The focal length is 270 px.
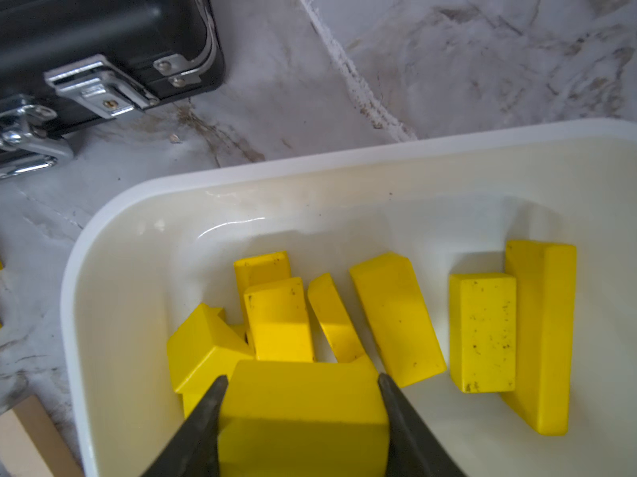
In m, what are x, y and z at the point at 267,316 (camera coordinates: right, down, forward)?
(-0.026, 0.036, 0.131)

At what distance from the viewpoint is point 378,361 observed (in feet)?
0.537

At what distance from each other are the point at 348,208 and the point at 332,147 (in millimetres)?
35

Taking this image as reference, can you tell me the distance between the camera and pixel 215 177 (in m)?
0.094

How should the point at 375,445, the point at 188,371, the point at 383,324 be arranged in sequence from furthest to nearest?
1. the point at 383,324
2. the point at 188,371
3. the point at 375,445

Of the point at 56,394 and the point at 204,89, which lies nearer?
the point at 204,89

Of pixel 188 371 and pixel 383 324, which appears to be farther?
pixel 383 324

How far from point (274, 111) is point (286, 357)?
0.128m

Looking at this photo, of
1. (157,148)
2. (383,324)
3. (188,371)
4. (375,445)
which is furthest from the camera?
(157,148)

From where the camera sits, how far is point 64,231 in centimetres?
15.7

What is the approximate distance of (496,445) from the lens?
156 mm

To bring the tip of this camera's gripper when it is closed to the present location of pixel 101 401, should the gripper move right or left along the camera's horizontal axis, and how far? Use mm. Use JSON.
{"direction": "left", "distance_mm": 83}

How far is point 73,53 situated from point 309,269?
0.451 feet

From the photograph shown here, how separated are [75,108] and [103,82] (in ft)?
0.119

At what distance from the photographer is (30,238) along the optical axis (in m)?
0.157

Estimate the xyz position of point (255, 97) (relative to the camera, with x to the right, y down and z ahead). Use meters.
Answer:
(-0.038, -0.078, 0.155)

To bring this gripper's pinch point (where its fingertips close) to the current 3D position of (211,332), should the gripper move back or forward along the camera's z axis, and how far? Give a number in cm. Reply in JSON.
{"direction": "forward", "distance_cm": 2.4}

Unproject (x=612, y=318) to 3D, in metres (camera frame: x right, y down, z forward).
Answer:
(0.137, 0.035, 0.134)

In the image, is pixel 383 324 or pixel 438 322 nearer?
pixel 383 324

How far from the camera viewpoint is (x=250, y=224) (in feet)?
0.513

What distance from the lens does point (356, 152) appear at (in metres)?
0.095

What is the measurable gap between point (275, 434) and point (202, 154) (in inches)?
5.56

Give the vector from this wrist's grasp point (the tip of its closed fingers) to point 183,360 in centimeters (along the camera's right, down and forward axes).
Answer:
(-5.6, 0.2, 2.3)

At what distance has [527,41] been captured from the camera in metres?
0.159

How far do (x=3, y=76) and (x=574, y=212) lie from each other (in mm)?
259

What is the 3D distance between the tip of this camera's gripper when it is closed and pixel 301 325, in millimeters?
39

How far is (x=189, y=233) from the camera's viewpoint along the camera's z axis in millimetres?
158
